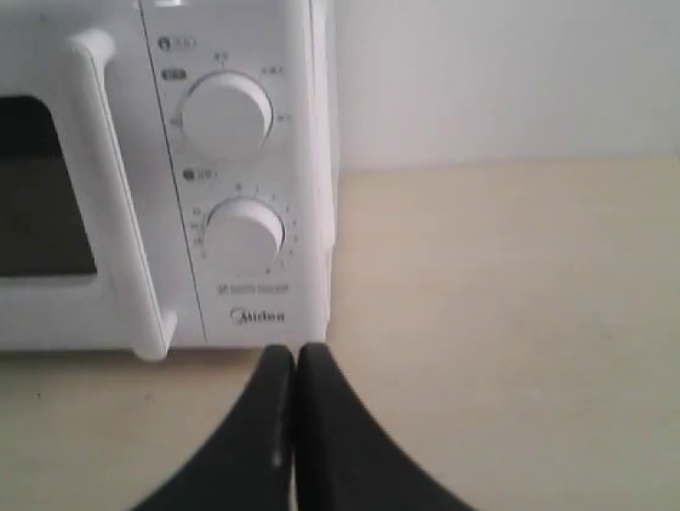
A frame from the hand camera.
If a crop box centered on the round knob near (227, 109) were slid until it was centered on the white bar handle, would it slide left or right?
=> left
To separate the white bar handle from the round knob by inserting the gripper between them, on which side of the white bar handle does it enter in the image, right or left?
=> right
